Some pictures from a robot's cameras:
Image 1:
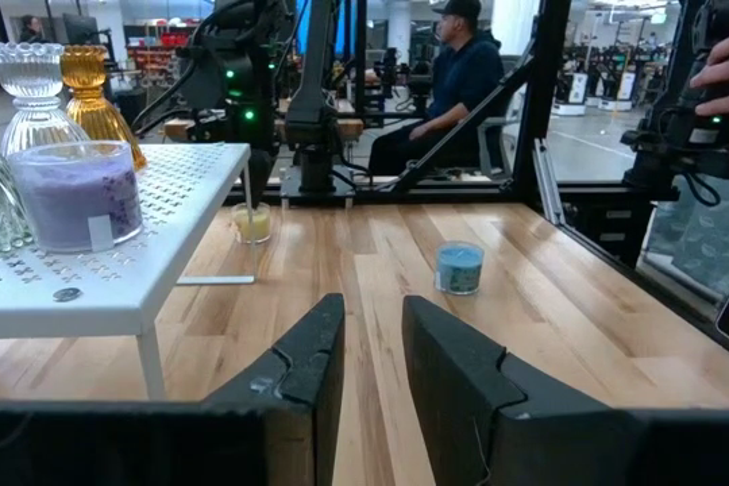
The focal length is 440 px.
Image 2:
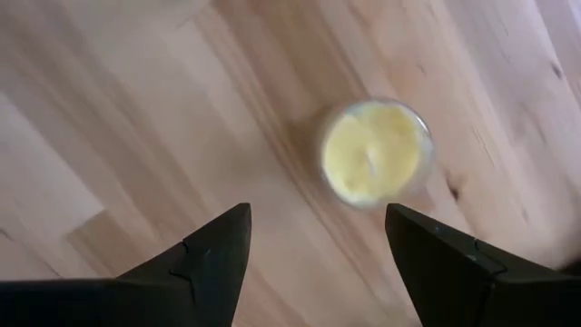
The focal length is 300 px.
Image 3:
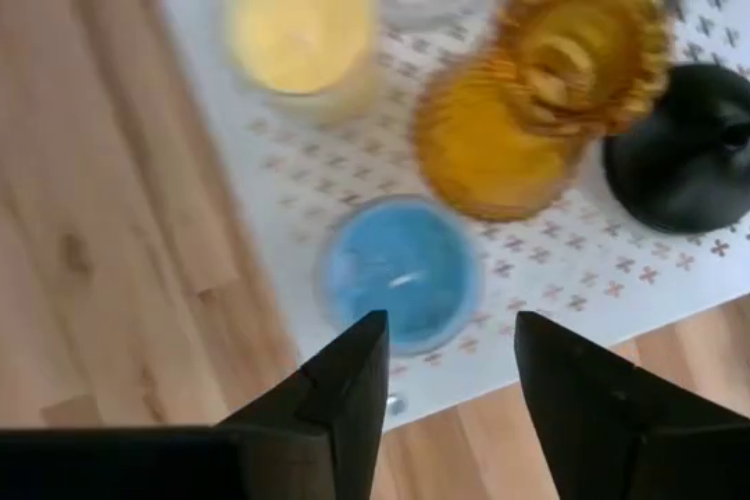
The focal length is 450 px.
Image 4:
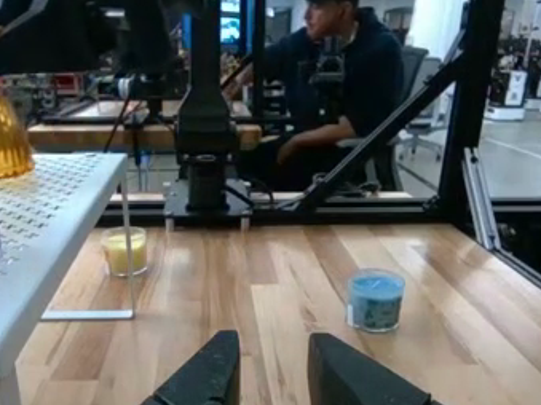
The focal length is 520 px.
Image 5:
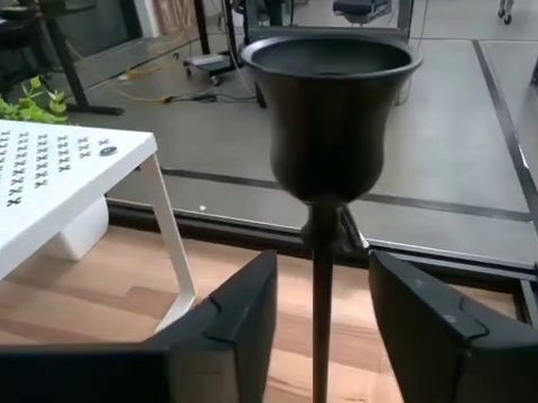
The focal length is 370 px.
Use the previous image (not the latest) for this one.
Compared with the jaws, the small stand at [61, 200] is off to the left.
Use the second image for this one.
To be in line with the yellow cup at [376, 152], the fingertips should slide 1 inch to the right.
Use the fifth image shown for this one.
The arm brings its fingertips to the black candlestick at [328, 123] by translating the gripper 0 inches to the left, 2 inches up and 1 inch back.
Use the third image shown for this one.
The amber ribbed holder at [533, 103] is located 2 inches from the end effector's fingertips.
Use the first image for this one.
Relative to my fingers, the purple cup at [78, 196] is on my left.
